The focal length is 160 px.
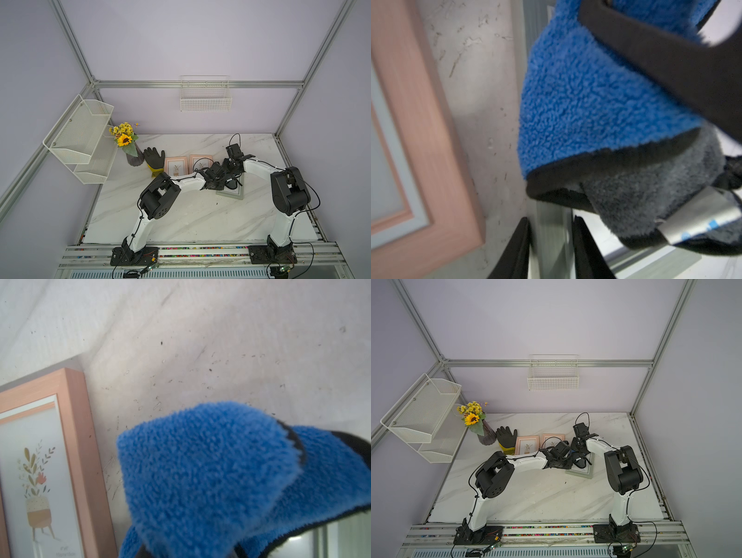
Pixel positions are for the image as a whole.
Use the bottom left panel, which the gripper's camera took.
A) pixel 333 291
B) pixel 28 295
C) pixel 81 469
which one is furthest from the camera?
pixel 28 295

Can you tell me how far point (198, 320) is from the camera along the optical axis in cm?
12.0

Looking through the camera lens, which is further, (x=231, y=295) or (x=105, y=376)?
(x=105, y=376)

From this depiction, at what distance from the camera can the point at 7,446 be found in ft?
0.50

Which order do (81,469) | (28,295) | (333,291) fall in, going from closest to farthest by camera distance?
(333,291) < (81,469) < (28,295)

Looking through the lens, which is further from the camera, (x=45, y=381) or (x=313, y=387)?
(x=45, y=381)

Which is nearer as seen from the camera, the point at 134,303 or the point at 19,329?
the point at 134,303

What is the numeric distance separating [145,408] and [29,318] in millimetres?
160

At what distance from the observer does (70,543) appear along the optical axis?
0.449ft

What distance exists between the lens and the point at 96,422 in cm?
14.1

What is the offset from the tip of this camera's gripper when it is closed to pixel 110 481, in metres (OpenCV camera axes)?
(-0.064, 0.004, 0.045)

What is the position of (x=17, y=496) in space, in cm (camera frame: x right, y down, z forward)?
(-17.6, 7.6, 15.2)

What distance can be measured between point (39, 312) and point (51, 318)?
0.059 ft

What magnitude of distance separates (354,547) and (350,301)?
0.14 metres

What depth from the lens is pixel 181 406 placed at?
0.12 metres

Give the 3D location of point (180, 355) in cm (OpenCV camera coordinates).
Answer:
(-0.4, -4.7, 12.4)

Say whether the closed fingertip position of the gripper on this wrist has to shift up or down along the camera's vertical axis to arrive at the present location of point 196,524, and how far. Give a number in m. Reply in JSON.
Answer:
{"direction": "up", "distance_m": 0.020}

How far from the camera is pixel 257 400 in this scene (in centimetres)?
11.4

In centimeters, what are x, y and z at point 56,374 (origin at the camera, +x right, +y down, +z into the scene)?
(-11.0, -3.5, 12.6)

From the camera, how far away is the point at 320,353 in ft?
0.35

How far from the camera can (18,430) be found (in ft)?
0.48

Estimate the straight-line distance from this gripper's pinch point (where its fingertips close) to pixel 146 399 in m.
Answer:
0.08

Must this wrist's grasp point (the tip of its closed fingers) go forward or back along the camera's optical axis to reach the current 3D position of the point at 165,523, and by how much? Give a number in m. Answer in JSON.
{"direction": "back", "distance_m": 0.047}

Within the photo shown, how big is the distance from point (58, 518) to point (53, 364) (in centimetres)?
13.9

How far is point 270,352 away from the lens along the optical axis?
112 mm
